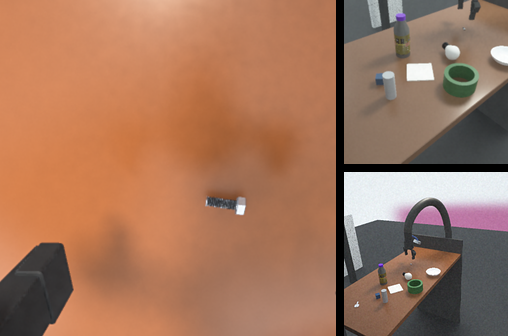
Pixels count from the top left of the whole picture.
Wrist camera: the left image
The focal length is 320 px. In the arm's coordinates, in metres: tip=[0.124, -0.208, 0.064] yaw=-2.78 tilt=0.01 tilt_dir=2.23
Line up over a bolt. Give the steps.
Bolt: at (228, 203)
Going straight down, the gripper lands at: (204, 196)
Offset right in the image ~ 0.012 m
Offset up in the image ~ -0.001 m
Image right, in the arm's axes = (cos(yaw), sin(yaw)) = (cos(-2.78), sin(-2.78)) = (-0.935, -0.354)
Image up, in the arm's axes = (-sin(yaw), cos(yaw)) = (0.354, -0.935)
Move = offset right * image right + offset up * image up = 0.012 * (-0.935, -0.354) + (-0.001) * (0.354, -0.935) = (-0.012, -0.003) m
Target = tip + move = (0.124, -0.208) + (-0.012, -0.003) = (0.112, -0.211) m
Length of the move = sqrt((-0.012)**2 + (-0.003)**2) = 0.012 m
Already lined up (within 0.02 m)? 0.012 < 0.02, so yes
